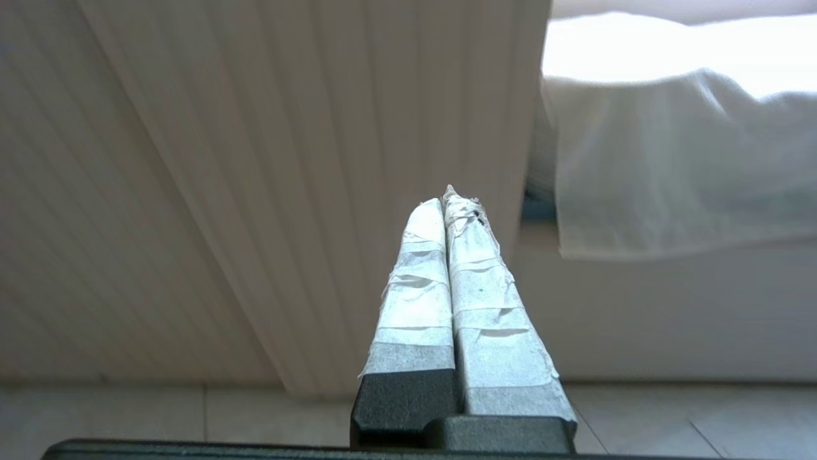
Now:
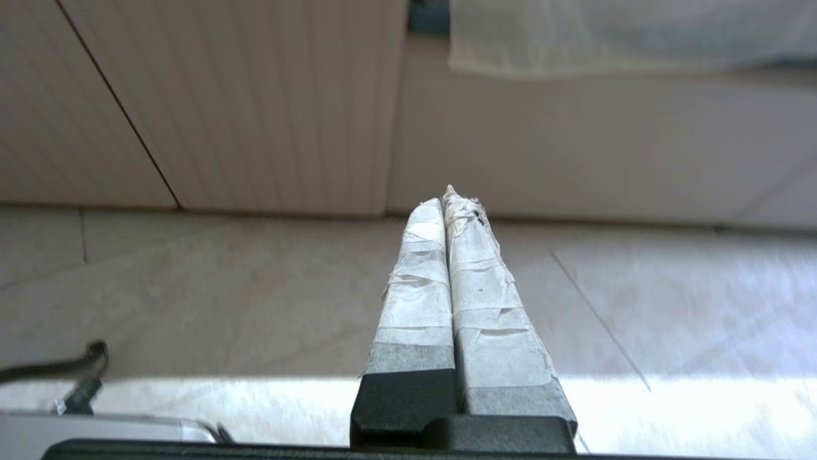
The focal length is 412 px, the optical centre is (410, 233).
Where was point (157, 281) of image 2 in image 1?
out of view
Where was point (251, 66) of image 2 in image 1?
[371, 269]
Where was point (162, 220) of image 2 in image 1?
[274, 395]
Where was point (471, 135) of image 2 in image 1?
[584, 308]
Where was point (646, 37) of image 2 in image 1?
[768, 203]
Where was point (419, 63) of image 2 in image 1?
[529, 252]
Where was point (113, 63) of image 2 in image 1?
[253, 276]
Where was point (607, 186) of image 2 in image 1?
[747, 345]
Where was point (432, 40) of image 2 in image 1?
[542, 229]
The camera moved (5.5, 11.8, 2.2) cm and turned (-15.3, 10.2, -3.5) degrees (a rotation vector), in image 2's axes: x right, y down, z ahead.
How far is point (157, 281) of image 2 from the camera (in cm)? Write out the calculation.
Same point in image 1: out of view, so can't triangulate
Depth by eye ≈ 80.2 cm
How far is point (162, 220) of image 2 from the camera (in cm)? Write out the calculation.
Same point in image 1: (274, 395)
Lens distortion: small
Corrected for the turn = (274, 395) rotated by (15.3, -10.2, 3.5) degrees = (192, 274)
Parallax in y = 274 - 220 = 54 px
Pixels from centre = 274 - 233 = 41 px
Depth = (focal length * move down - pixels from centre * move ahead) / parallax = (412 * 11.8 - 41 * 2.2) / 54 = (4861.6 - 90.2) / 54 = 4771.4 / 54 = 88.4 cm
